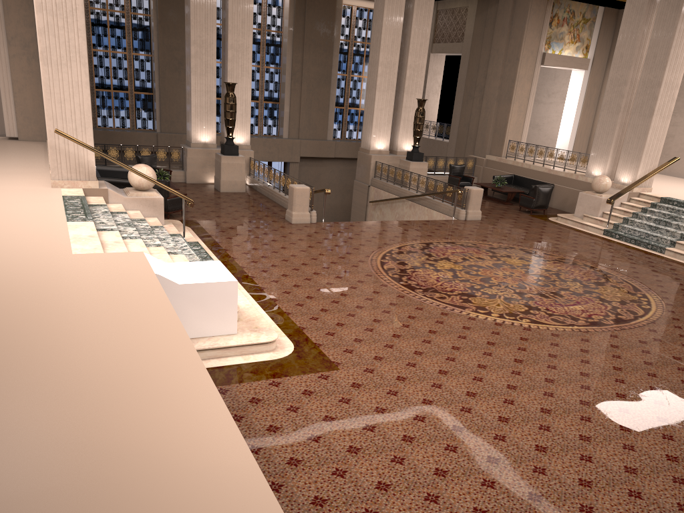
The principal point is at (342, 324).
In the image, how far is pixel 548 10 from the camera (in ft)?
66.1

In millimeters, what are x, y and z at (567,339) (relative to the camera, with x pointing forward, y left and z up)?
(8147, -3121, -216)

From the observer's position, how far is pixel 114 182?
41.9ft

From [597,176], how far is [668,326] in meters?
9.36

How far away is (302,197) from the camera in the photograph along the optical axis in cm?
1316

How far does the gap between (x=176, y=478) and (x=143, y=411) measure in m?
0.74

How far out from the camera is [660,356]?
310 inches

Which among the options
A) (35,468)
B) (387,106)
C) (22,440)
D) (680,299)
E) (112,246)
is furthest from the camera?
(387,106)

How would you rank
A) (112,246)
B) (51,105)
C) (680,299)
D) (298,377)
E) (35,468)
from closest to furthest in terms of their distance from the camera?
(35,468) → (298,377) → (112,246) → (51,105) → (680,299)

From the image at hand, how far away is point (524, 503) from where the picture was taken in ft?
15.6

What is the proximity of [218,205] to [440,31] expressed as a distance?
563 inches

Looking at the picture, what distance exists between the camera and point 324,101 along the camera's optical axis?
24.8m

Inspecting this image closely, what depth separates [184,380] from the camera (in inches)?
164

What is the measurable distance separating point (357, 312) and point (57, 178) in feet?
18.7

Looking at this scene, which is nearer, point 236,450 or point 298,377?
point 236,450

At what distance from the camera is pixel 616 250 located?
44.6 ft

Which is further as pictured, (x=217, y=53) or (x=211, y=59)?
(x=217, y=53)

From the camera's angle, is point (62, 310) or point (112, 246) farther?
point (112, 246)

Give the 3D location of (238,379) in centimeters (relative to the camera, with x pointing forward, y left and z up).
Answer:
(628, 110, -59)

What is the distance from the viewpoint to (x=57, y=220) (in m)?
7.98

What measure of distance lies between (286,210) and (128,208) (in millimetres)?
3957

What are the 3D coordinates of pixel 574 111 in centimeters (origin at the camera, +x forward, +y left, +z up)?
(2236, -884, 806)

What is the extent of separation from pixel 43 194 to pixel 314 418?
257 inches
